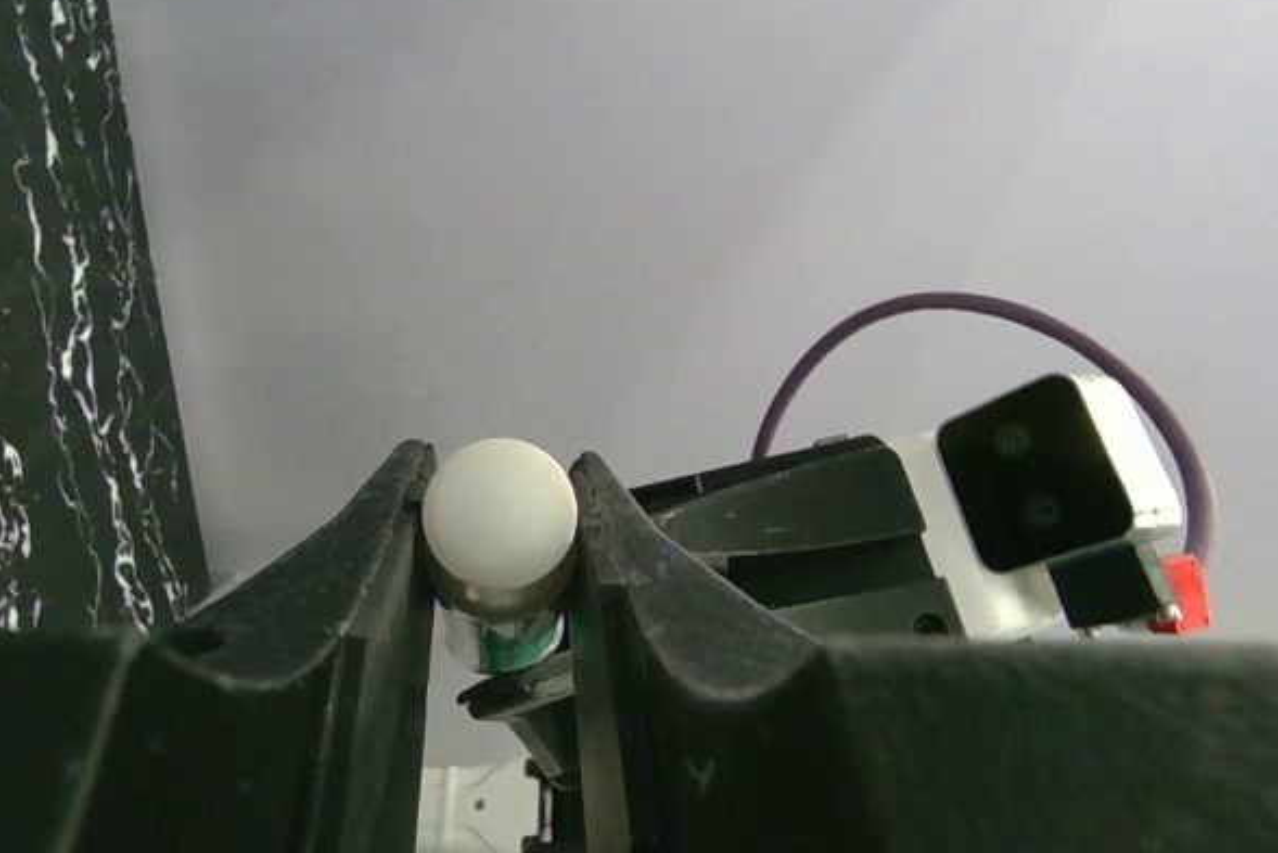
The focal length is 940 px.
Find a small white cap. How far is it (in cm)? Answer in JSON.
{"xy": [502, 495], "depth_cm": 10.7}
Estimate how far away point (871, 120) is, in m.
0.711
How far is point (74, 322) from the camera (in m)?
0.707
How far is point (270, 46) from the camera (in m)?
0.806
